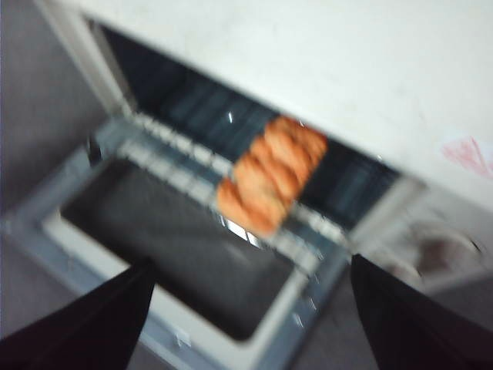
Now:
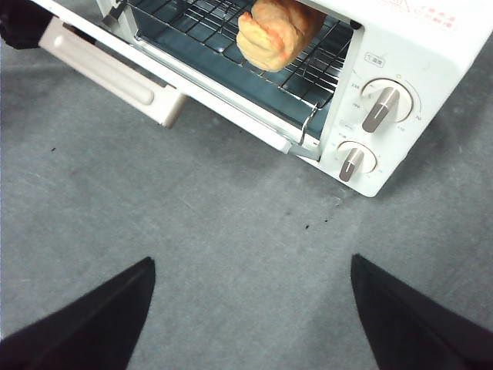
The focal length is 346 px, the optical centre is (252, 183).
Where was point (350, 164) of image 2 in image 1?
hidden
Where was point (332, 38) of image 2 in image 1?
hidden
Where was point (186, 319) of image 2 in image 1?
out of view
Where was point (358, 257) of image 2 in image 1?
on the gripper
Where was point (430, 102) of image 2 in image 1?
out of view
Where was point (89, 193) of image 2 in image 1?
hidden
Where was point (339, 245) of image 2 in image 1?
hidden
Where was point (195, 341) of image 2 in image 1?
out of view
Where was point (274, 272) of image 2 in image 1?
out of view
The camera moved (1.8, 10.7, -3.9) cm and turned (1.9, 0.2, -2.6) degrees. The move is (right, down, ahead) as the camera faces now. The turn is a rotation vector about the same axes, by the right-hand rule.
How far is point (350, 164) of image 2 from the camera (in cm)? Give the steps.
Same point in image 1: hidden, so can't triangulate
Depth by eye ≈ 29.9 cm
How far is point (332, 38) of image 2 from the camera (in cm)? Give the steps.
Same point in image 1: hidden, so can't triangulate
Depth by eye ≈ 44.5 cm
